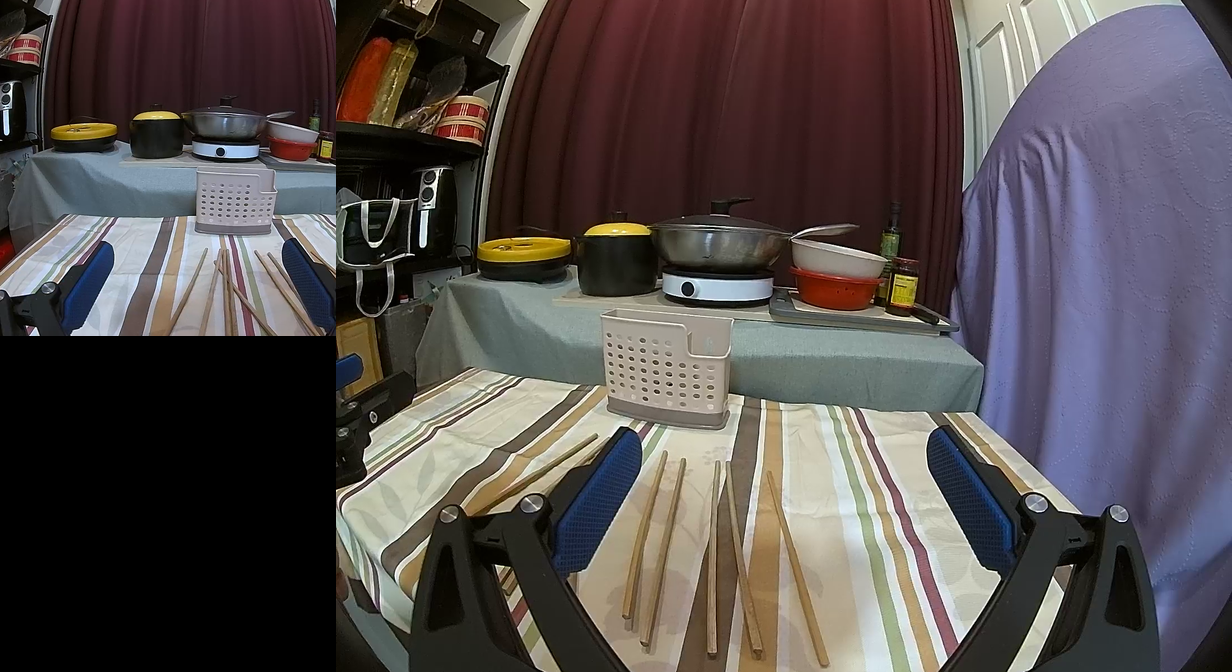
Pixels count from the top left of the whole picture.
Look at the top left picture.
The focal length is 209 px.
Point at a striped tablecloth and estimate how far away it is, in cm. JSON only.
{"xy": [140, 279], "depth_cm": 31.6}
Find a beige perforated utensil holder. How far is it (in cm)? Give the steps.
Position in the image: (234, 202)
Opposite edges: (195, 199), (275, 202)
Apparent size = √((275 − 195)² + (202 − 199)²) = 80 px
Actual size ≈ 18.4 cm
Depth = focal length × actual size / apparent size = 209 × 18.4 / 80 = 48.1 cm
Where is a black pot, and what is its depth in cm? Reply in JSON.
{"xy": [157, 135], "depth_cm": 71.5}
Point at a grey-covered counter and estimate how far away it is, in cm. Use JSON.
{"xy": [100, 173], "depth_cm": 62.3}
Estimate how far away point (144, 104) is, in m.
1.060
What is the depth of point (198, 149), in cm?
71.7
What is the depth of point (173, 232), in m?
0.481
